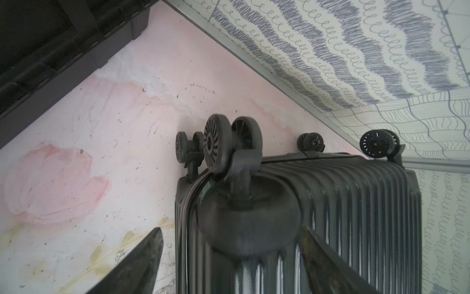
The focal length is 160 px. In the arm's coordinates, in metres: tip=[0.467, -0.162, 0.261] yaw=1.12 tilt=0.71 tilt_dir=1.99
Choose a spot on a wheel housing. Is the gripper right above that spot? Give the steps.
Wheel housing: pixel (244, 219)
Where the gripper would land: (200, 207)
Gap right in the picture ≈ 0.022 m
Gap up in the picture ≈ -0.002 m
Picture right, in the arm's axes = (cos(yaw), sin(yaw)) = (cos(1.12), sin(1.12)) = (0.436, 0.900)
Picture up, in the arm's axes = (-sin(yaw), cos(yaw)) = (-0.900, 0.436)
Move = gap right · picture right + gap up · picture up = 0.022 · (0.436, 0.900) + (-0.002) · (-0.900, 0.436) = (0.011, 0.019) m
Target = tip + move = (0.467, -0.162) + (0.011, 0.019) = (0.478, -0.143) m
Length of the move = √(0.011² + 0.019²) = 0.022 m
Lined up (within 0.02 m)? 0.022 ≥ 0.02, so no
